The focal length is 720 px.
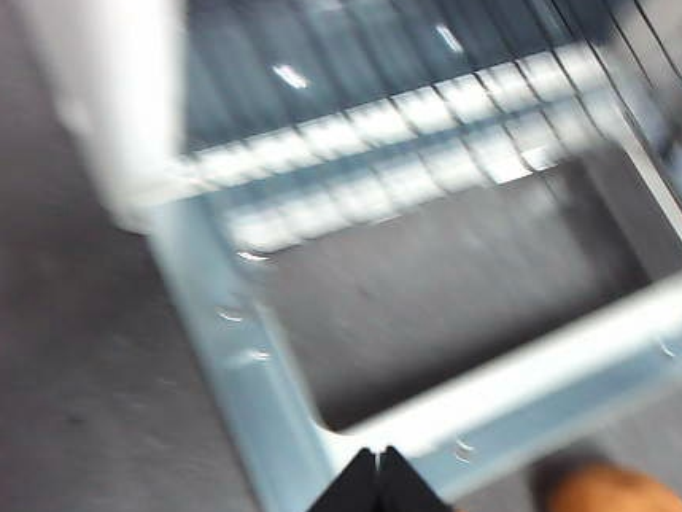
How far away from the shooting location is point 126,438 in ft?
1.05

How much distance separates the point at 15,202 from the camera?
13.93 inches

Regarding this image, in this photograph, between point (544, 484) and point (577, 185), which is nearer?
point (544, 484)

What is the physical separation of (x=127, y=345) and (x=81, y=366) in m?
0.02

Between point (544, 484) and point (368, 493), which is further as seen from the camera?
point (544, 484)

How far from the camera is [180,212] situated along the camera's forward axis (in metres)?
0.33

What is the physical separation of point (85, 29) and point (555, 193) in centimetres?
29.6

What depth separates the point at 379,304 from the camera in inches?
14.70

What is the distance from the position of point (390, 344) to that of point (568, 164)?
168mm

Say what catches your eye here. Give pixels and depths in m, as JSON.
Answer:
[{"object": "table", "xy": [19, 390], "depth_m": 0.319}]

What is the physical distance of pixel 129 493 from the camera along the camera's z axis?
31.1cm

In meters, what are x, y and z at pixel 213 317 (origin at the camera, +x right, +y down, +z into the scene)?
(-0.054, 0.026, 0.307)

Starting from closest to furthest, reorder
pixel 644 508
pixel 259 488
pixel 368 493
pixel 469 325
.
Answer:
pixel 368 493
pixel 259 488
pixel 644 508
pixel 469 325

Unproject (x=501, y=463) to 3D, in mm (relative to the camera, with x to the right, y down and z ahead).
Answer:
(69, 89, 304)

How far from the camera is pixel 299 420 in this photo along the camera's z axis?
0.29 metres

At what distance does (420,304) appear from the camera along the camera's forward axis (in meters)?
0.38

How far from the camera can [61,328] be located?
33.4cm

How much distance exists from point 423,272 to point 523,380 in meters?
0.09
